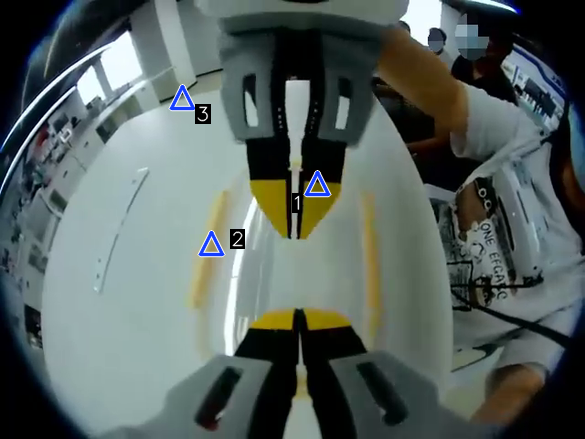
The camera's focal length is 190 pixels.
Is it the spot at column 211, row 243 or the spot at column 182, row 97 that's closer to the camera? the spot at column 211, row 243
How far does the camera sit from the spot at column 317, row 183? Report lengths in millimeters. approx. 96mm
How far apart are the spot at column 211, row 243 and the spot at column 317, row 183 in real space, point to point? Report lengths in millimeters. approx. 192mm
